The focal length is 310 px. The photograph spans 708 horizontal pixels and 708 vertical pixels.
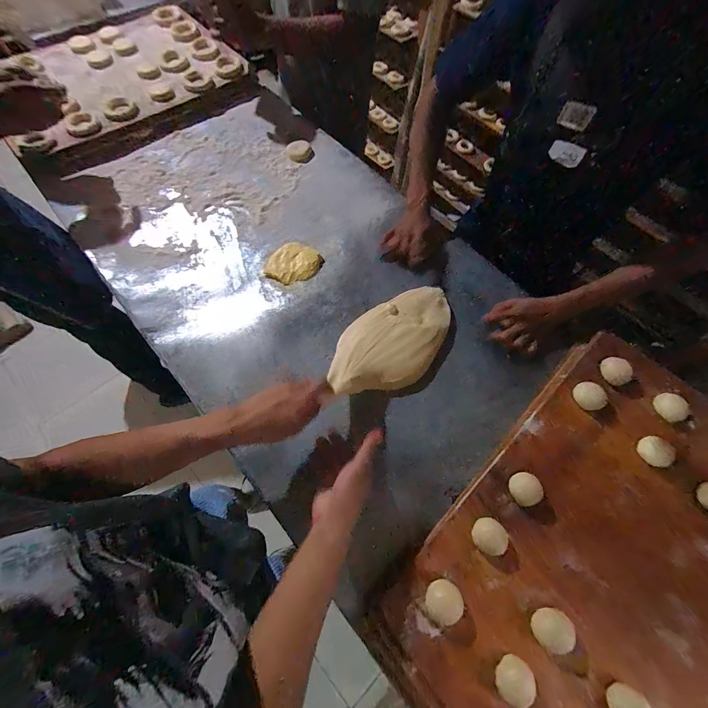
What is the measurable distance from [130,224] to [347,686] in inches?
64.68

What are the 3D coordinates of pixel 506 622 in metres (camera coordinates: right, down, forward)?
(0.195, 0.343, 0.398)

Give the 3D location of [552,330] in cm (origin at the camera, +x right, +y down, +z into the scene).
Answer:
(36.7, -4.3, 57.6)

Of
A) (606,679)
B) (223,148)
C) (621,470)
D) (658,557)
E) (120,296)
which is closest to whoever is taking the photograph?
(606,679)

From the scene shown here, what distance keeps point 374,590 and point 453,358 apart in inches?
14.93

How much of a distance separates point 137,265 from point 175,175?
0.882 ft

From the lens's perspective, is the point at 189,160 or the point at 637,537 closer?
the point at 637,537

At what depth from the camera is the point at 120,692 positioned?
0.193 m

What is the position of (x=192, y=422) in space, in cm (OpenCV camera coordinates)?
(-20.6, 8.7, 39.7)

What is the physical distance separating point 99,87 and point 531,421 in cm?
133.6

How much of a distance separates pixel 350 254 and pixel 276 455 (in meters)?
0.422

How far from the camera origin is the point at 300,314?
1.943ft

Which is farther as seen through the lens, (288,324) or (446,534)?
(288,324)

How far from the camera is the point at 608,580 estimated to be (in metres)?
0.428

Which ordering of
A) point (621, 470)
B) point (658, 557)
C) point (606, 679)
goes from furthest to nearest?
point (621, 470)
point (658, 557)
point (606, 679)

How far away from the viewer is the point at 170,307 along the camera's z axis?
0.594m

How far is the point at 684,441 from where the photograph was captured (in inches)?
19.66

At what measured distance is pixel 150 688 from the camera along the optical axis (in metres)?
0.206

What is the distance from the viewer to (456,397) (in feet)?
1.802

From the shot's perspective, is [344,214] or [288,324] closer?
[288,324]

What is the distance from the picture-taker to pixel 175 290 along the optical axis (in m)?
0.617

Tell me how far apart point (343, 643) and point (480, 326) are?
4.545 feet

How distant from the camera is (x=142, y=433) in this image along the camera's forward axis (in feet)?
1.254
